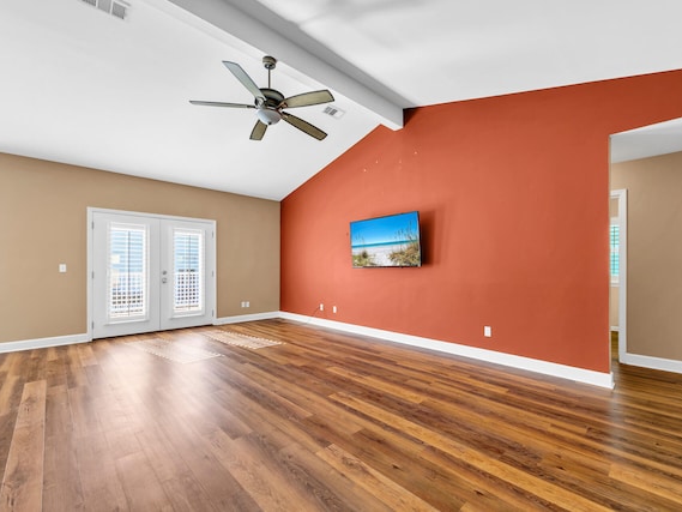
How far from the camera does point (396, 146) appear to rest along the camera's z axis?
512 cm

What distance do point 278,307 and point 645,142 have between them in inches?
271

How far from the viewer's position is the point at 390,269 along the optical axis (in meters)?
5.19

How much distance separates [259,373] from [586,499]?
116 inches

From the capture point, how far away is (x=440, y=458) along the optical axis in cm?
200

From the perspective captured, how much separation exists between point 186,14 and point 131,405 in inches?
132

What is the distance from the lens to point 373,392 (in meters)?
3.04

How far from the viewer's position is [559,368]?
11.3ft

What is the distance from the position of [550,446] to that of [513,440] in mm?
226

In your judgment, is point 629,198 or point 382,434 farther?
point 629,198

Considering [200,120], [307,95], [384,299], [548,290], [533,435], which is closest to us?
[533,435]

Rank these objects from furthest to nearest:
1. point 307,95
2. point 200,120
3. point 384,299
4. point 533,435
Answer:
point 384,299, point 200,120, point 307,95, point 533,435

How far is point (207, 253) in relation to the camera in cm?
654

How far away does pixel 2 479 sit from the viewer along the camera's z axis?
1.83 metres

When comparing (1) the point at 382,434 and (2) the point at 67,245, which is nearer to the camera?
(1) the point at 382,434

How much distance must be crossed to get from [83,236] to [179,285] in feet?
5.55

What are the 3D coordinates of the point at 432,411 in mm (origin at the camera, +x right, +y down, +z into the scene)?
(770, 1312, 2630)

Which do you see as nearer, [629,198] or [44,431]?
[44,431]

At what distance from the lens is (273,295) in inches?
295

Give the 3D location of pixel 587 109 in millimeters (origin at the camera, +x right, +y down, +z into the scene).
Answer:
(2668, -1578, 3347)

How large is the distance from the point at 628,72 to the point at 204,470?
194 inches

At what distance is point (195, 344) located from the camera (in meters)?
4.90

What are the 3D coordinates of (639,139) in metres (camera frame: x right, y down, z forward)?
(3.22, -1.25, 3.33)
